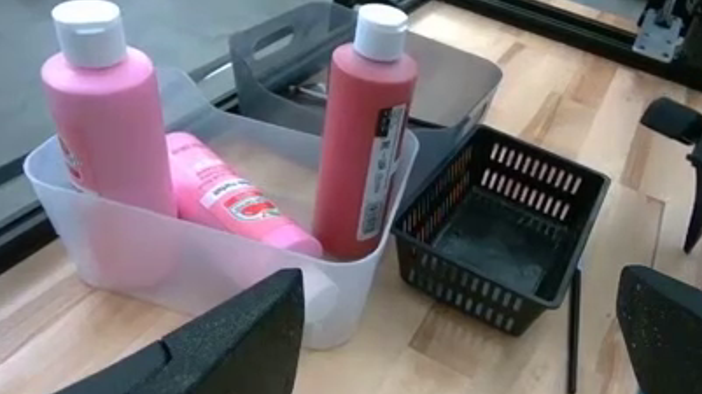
> If the arm on the image's right takes whichever of the two is further right, which does it take, the pink bottle at [373, 72] or the white cap at [88, 18]?
A: the white cap B: the pink bottle
B: the pink bottle
> From this camera angle, which side of the pink bottle at [373, 72] should you avoid searching to find the white cap at [88, 18]: right or left?
A: left B: right
B: right
> If you stood in front of the camera, facing it, which way, right or left, would you turn your head to look straight at the black basket at [494, 226]?
A: left B: right
A: left
